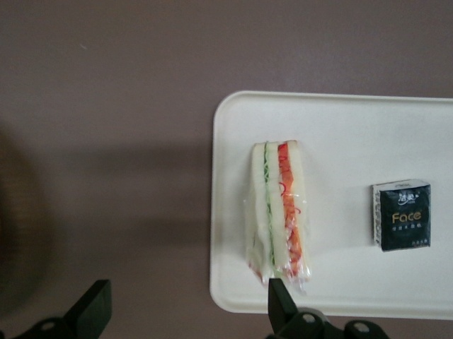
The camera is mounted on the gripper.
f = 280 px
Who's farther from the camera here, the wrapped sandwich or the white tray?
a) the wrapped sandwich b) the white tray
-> b) the white tray
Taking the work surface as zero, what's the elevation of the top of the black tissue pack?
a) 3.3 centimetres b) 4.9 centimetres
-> a) 3.3 centimetres
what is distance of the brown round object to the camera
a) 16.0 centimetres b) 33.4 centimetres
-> b) 33.4 centimetres
